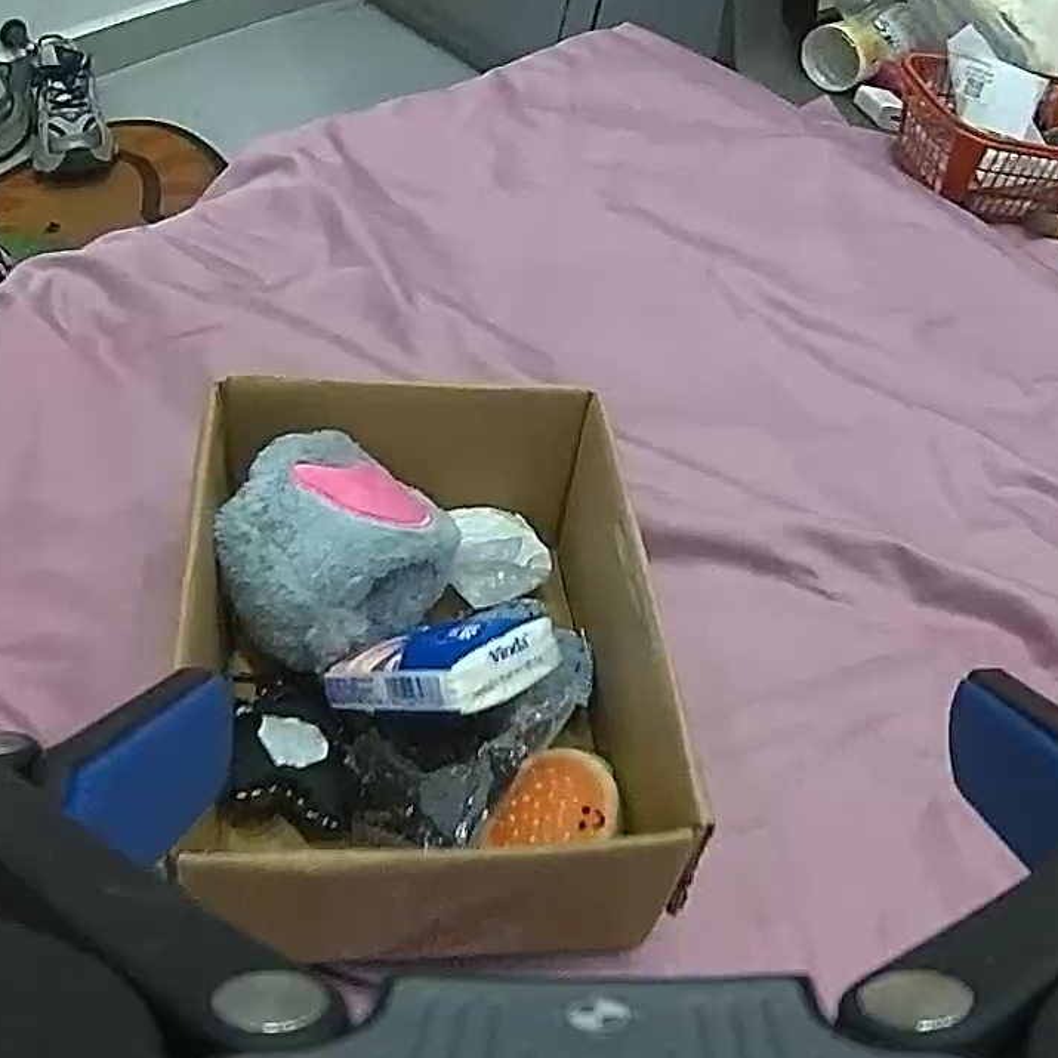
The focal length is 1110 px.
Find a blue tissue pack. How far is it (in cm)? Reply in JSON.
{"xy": [450, 666], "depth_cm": 33.4}
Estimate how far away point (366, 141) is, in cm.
64.7
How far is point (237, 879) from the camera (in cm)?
26.1
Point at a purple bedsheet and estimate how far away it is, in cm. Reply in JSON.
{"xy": [827, 376], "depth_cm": 58.4}
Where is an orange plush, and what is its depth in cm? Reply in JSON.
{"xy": [551, 795], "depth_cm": 34.6}
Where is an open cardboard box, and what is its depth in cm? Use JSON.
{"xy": [619, 552], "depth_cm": 37.9}
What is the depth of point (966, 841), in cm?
39.9
